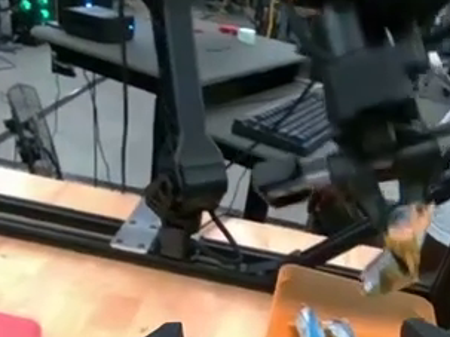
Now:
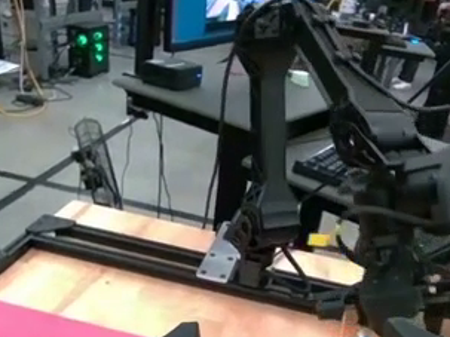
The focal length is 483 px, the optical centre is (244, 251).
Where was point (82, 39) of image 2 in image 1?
[25, 3]
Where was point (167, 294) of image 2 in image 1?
[75, 268]
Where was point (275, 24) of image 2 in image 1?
out of view
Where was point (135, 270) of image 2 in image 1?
[39, 241]
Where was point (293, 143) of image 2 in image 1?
[235, 103]
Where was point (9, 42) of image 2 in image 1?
out of view
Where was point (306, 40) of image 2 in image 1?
out of view
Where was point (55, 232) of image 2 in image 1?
out of view
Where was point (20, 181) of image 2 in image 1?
out of view
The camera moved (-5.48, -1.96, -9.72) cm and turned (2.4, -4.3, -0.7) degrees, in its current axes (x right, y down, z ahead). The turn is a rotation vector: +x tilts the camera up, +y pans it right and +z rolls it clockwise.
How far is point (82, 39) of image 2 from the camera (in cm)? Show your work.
Same point in image 1: (25, 3)
Lens distortion: small
Without the rotation = (25, 3) rotated by (-2.4, 4.3, 0.7) degrees = (74, 33)
Shift in x = 74 - 82 = -8 px, too small to triangulate
Depth by eye ≈ 476.5 cm
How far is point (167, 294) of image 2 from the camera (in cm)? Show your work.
Same point in image 1: (75, 268)
Lens distortion: small
Without the rotation = (75, 268) rotated by (-2.4, 4.3, 0.7) degrees = (114, 286)
Shift in x = 114 - 167 = -53 px
Pixels from centre = 114 - 244 = -130 px
Depth = (focal length × move right - pixels from centre × move ahead) / shift = (483 × (-5.48) - (-130) × (-9.72)) / (-53) = (-2646.84 - 1263.6) / (-53) = -3910.44 / (-53) = 73.8 cm
